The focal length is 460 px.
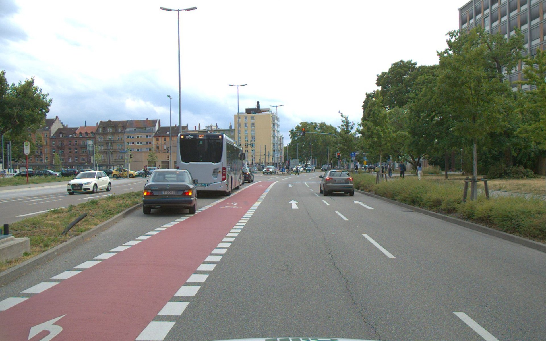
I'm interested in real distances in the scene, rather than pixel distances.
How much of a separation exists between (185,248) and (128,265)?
1609mm

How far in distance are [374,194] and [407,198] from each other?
6807mm

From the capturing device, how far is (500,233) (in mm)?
10590

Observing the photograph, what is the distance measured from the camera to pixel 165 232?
1074 centimetres

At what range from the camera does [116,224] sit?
12.3m

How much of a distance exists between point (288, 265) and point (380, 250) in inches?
88.2

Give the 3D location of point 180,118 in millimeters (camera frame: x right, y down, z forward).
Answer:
(-6954, -3347, 32766)

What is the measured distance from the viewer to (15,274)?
6230mm

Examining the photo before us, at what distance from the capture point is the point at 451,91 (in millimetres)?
13895

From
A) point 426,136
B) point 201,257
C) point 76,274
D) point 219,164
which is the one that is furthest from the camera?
point 426,136

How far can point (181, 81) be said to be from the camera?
3306 cm

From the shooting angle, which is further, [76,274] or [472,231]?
[472,231]

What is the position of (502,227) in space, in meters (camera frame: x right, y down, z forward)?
(5.30, 1.34, 10.80)

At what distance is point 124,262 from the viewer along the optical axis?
7438 millimetres

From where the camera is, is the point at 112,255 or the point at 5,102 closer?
the point at 112,255

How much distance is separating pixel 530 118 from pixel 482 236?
95.1 feet

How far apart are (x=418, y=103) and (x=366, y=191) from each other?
13.1 m

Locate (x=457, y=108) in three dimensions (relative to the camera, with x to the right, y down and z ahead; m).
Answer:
(5.63, -1.78, 14.36)

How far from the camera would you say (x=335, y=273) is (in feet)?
22.3

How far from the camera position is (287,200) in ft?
73.4

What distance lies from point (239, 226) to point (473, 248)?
5831 millimetres

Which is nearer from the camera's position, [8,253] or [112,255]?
[8,253]

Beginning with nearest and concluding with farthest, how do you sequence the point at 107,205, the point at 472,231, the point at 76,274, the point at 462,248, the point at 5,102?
the point at 76,274 < the point at 462,248 < the point at 472,231 < the point at 107,205 < the point at 5,102
